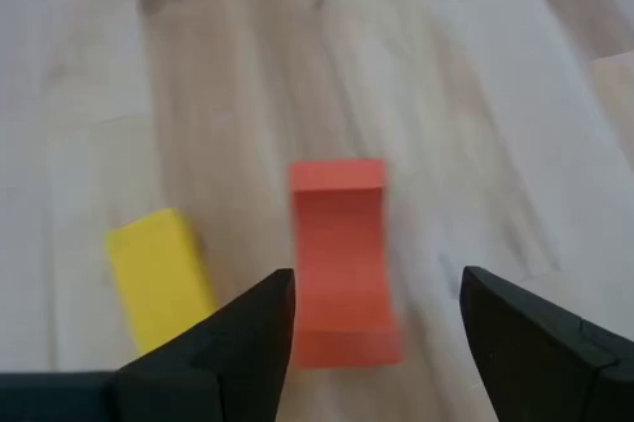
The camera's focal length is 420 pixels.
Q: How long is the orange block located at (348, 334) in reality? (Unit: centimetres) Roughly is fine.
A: 7
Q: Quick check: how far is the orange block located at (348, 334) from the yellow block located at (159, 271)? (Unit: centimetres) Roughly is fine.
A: 6
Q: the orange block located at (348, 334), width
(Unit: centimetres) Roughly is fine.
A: 3
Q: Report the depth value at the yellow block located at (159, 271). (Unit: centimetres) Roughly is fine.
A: 13
